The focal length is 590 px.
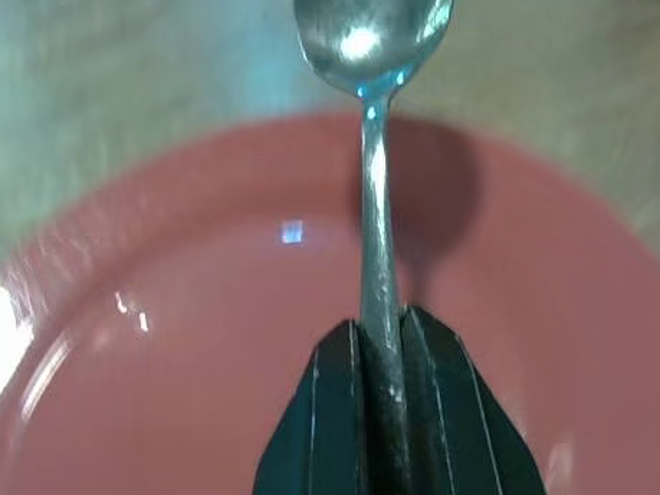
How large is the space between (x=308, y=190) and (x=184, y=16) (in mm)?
165

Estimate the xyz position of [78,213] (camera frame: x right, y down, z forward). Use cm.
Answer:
(-8.2, -1.1, 19.2)

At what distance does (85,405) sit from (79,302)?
33 mm

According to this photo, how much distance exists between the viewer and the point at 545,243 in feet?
0.499

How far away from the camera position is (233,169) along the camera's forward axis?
191 mm

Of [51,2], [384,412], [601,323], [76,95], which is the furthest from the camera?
[51,2]

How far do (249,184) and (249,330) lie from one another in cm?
4.8

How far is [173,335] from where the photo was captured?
175mm

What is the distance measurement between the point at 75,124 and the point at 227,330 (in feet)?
0.461

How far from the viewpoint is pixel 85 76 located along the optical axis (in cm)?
28.6

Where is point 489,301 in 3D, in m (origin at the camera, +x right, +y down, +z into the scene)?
(0.042, 0.014, 0.154)

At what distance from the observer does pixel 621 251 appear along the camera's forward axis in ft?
0.469

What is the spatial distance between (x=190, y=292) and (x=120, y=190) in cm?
4.3

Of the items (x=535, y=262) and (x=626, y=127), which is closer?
(x=535, y=262)

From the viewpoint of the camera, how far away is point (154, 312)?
7.11 inches

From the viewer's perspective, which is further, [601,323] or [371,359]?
[601,323]

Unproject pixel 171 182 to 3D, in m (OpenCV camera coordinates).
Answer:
(-0.051, -0.021, 0.192)

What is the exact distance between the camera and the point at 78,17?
1.097 feet

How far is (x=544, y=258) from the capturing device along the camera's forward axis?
0.496 ft

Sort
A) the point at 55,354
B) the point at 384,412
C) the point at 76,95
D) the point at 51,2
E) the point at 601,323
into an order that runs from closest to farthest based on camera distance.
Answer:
the point at 384,412 → the point at 601,323 → the point at 55,354 → the point at 76,95 → the point at 51,2

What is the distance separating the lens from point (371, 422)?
8.5cm

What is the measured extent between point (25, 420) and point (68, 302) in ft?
0.119

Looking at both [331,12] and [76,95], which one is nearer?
[331,12]
